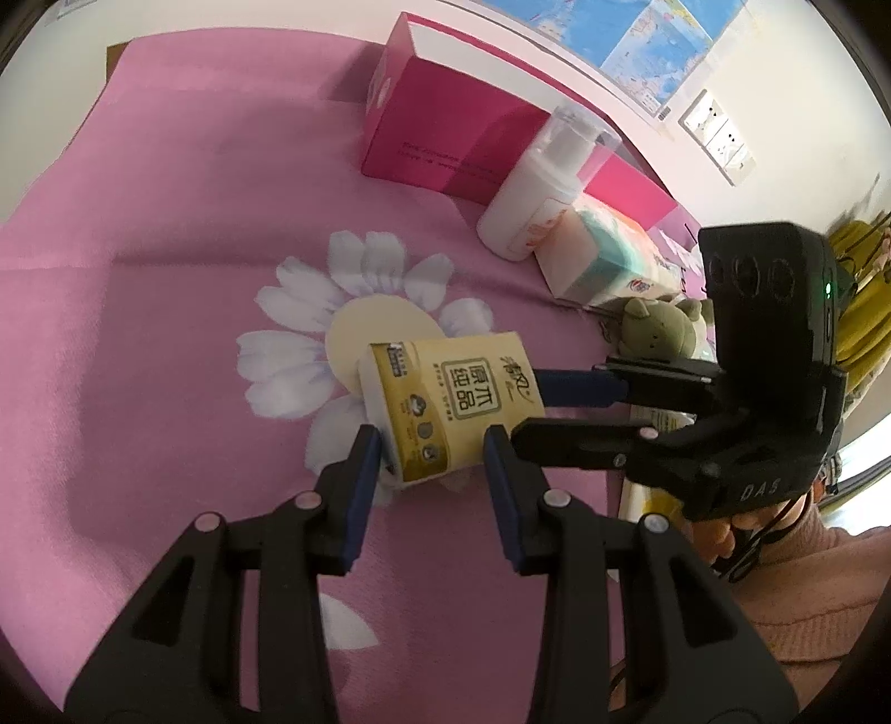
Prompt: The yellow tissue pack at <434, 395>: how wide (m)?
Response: 0.051m

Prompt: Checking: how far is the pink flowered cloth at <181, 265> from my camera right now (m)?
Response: 0.131m

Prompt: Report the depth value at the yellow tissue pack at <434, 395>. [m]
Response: 0.125m

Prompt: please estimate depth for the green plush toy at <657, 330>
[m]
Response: 0.195m

